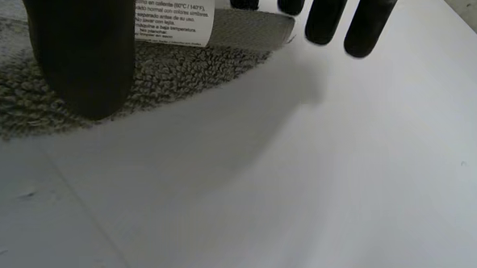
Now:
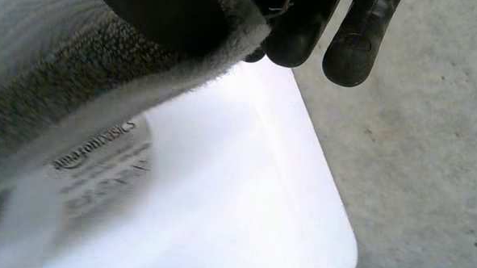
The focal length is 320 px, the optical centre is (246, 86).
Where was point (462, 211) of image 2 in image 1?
out of view
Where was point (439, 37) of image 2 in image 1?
out of view
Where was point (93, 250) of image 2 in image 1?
[287, 251]
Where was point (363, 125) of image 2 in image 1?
out of view
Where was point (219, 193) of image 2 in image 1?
[407, 99]
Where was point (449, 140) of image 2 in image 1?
out of view
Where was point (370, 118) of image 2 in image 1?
out of view
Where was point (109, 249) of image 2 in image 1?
[313, 240]
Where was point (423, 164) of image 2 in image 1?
out of view
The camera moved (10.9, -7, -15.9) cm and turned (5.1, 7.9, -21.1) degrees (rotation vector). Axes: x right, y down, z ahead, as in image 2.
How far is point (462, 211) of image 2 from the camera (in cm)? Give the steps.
In image 1: out of view, so can't triangulate
Depth ≈ 54.3 cm
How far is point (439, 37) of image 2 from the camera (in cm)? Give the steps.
In image 1: out of view, so can't triangulate
Depth ≈ 53.3 cm
